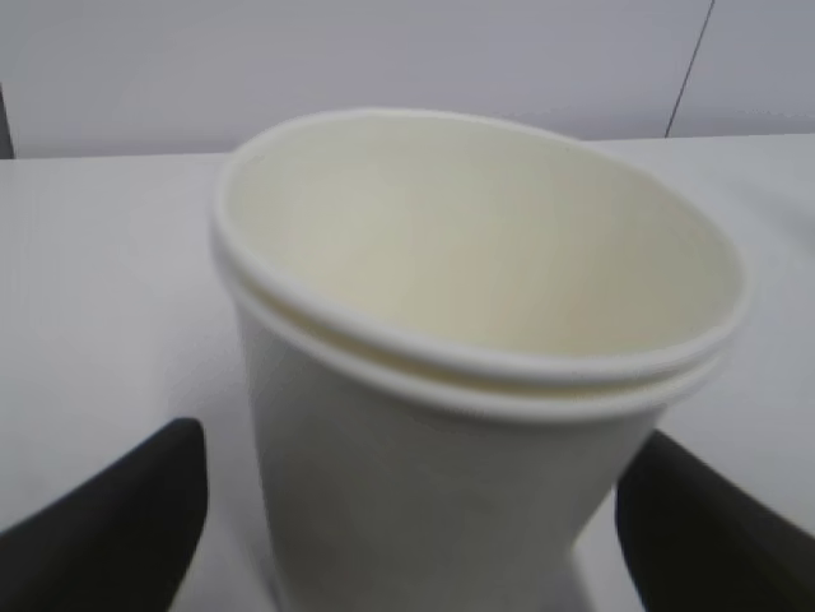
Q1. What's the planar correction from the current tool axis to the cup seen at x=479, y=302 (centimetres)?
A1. Right by 1.2 cm, up by 2.5 cm.

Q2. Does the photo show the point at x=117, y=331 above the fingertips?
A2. Yes.

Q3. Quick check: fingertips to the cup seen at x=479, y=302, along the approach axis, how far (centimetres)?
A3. 1.5 cm.

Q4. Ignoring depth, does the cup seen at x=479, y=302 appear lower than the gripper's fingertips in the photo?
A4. No.

